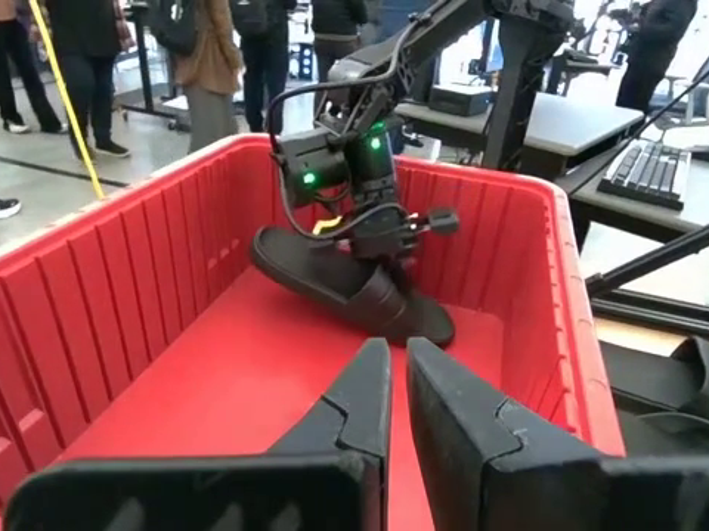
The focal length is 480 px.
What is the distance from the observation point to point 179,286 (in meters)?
0.543

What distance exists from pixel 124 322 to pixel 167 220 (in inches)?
4.50

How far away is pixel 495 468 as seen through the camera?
2.21 inches

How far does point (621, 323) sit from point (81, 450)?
0.689 meters

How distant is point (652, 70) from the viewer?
2.658 m

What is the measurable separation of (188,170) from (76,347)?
229 millimetres

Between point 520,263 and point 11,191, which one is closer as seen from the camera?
point 520,263

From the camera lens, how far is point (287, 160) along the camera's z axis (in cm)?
48.7

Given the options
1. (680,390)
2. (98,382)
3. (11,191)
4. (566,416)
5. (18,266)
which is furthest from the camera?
(11,191)

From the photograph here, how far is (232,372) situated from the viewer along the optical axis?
52.3 cm

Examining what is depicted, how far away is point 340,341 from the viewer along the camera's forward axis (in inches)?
22.92

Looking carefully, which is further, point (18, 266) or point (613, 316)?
point (613, 316)

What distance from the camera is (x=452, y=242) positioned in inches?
24.28

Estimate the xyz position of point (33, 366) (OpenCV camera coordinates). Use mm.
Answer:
(-248, 78, 364)

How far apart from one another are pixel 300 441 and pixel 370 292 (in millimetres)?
481

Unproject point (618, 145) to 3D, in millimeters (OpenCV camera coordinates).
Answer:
(642, -293, 1161)

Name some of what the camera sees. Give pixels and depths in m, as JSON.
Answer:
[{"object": "black slide", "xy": [365, 297], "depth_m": 0.542}]

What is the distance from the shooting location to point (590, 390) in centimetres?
27.1
